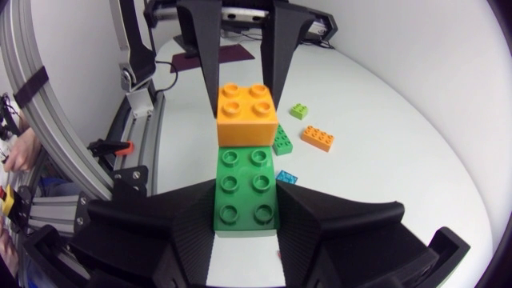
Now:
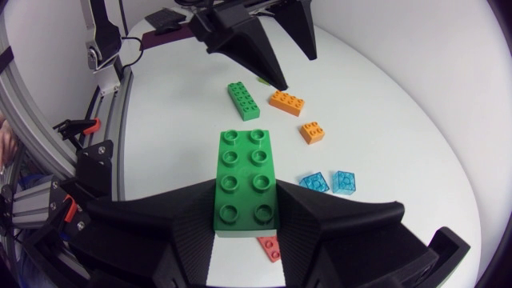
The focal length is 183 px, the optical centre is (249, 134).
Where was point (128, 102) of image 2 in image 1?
[161, 126]
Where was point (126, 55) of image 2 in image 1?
[156, 76]
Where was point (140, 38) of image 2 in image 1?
[170, 60]
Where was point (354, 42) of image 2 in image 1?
[379, 71]
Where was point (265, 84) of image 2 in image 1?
[297, 118]
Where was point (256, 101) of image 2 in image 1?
[289, 136]
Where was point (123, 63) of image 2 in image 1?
[156, 87]
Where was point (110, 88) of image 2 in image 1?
[143, 111]
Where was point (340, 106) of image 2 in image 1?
[366, 141]
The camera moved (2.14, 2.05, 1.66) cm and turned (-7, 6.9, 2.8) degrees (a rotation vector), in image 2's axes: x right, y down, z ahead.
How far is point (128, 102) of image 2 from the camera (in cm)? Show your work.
Match in image 1: (161, 126)
Lens distortion: too large to triangulate
Estimated depth: about 35.1 cm
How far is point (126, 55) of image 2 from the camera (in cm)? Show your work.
Match in image 1: (156, 76)
Lens distortion: too large to triangulate
Estimated depth: about 52.3 cm
